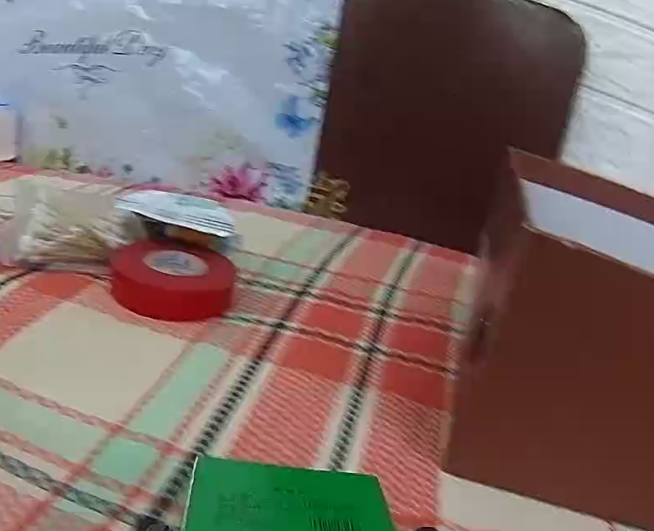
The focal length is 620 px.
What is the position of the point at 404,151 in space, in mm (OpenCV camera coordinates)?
(67, -101, 527)

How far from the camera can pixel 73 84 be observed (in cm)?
56.8

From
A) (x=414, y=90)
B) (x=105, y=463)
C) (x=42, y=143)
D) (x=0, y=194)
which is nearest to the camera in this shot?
(x=105, y=463)

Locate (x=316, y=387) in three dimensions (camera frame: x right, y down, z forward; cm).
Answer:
(-0.5, 5.5, 27.3)

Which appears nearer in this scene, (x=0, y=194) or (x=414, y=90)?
(x=0, y=194)

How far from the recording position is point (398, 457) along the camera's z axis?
0.771ft

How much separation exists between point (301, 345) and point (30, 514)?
6.68 inches

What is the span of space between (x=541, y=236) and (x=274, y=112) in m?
0.39

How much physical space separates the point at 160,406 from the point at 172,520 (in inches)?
2.64

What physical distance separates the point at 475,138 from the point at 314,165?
0.14 m

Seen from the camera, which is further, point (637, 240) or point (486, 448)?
point (637, 240)

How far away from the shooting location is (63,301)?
305 millimetres

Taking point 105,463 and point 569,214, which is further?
point 569,214

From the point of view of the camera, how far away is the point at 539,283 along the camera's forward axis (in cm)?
19.7

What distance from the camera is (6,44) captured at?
569mm

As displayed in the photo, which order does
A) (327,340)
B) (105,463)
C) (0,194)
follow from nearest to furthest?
(105,463)
(327,340)
(0,194)

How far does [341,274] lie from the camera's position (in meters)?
0.41

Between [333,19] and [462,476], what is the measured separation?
41.4cm

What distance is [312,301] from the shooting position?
0.36m

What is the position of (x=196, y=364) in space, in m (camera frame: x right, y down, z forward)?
(-0.059, 0.045, 0.272)

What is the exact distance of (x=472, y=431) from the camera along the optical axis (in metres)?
0.22

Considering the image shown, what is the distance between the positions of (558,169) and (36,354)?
0.30 metres

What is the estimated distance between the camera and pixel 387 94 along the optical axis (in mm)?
518
